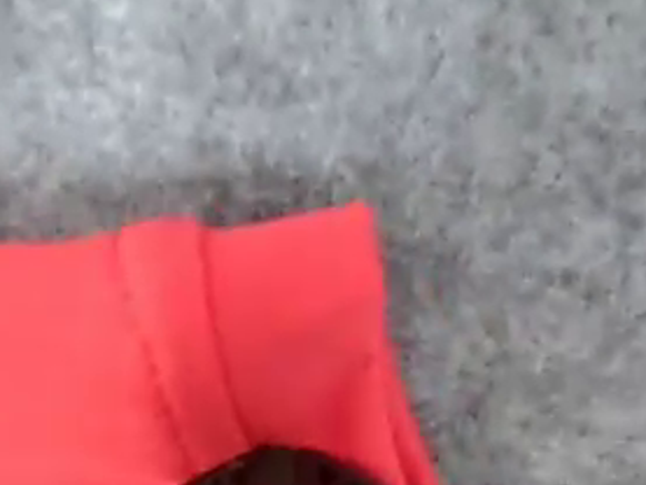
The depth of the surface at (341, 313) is 11.7 cm.
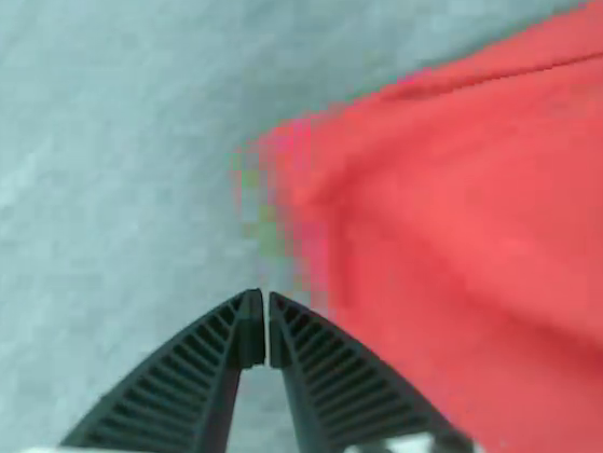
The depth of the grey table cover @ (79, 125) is 19.2 cm.
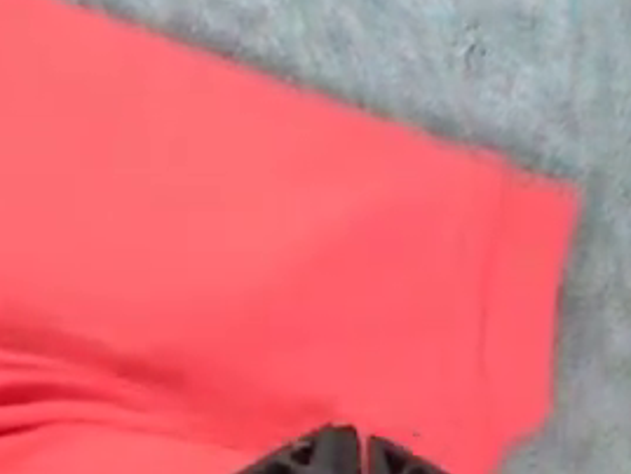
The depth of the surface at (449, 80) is 25.8 cm.
